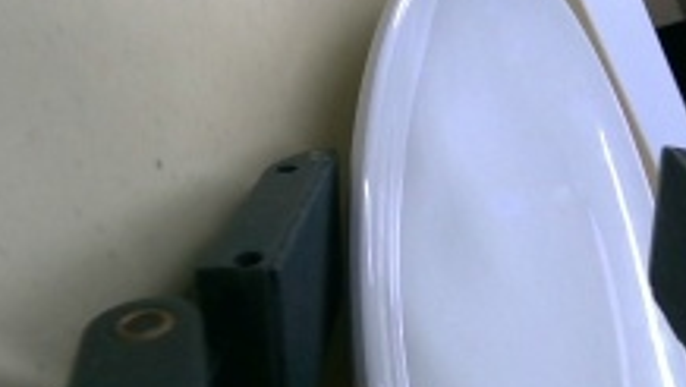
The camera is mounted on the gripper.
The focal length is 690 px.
What depth would a depth sensor at the camera report for the spot at pixel (99, 33)?
(a) 15 centimetres
(b) 6 centimetres
(c) 9 centimetres
(d) 25 centimetres
-> c
In this picture, how far from the camera is the spot at pixel (256, 155)?
(a) 6 centimetres
(b) 10 centimetres
-> b
Tell me the distance from the viewpoint to the spot at pixel (470, 143).
(a) 31 centimetres
(b) 17 centimetres
(c) 5 centimetres
(d) 9 centimetres
-> b
Compute the depth of the spot at pixel (17, 168) in camera coordinates.
(a) 18 centimetres
(b) 8 centimetres
-> b
Kindly provide the distance between the spot at pixel (1, 121) and the spot at pixel (256, 155). I need it in cm. No need to be exact.
-> 3 centimetres
